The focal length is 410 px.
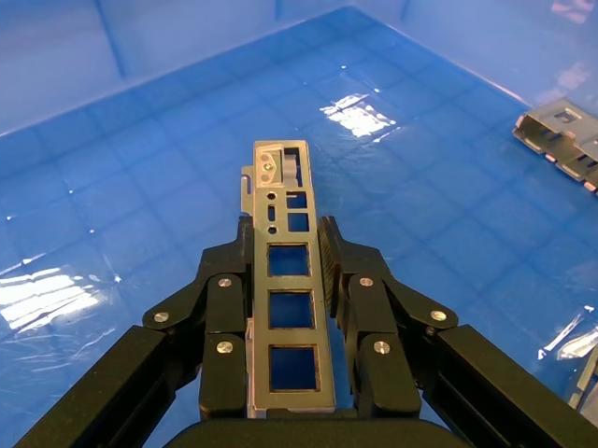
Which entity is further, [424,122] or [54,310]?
[424,122]

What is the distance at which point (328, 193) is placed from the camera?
0.221 m

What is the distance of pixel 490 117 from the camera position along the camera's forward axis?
0.258 m

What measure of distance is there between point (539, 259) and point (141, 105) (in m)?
0.249

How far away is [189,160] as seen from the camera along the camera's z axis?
237mm

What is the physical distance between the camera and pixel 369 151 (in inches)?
9.48

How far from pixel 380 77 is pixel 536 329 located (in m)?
0.184

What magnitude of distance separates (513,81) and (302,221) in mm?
181

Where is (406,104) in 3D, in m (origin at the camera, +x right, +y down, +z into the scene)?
(0.068, -0.076, 0.266)

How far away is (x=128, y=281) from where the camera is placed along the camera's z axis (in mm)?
189

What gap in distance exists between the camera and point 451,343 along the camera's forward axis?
0.330 ft

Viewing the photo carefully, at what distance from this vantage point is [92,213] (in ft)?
0.695

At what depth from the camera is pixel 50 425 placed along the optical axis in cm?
7.2

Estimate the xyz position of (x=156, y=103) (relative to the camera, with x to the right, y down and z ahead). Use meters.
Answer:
(-0.097, -0.082, 0.269)

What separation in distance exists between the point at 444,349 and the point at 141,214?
0.167 m

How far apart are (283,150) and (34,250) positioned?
13.8cm

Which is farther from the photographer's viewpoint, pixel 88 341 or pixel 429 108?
pixel 429 108

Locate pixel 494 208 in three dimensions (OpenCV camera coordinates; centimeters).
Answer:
(9.9, -0.8, 21.6)

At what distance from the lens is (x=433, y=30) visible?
299 mm

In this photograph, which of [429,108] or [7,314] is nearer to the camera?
[7,314]

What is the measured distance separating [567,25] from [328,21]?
0.537 feet
